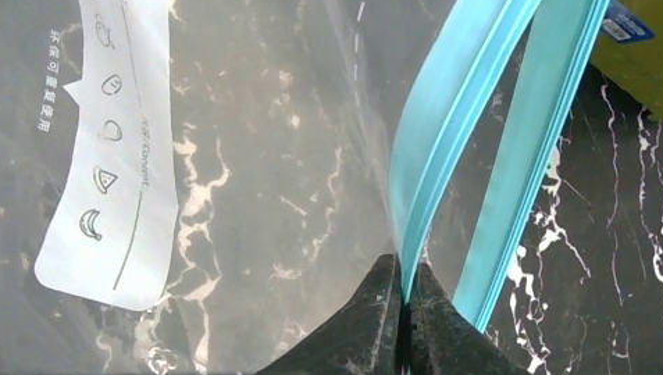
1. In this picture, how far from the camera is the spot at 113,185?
~0.290 metres
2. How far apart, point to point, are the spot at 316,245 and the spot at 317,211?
~0.018 metres
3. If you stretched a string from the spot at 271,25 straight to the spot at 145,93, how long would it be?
~0.070 metres
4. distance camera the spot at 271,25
~0.312 metres
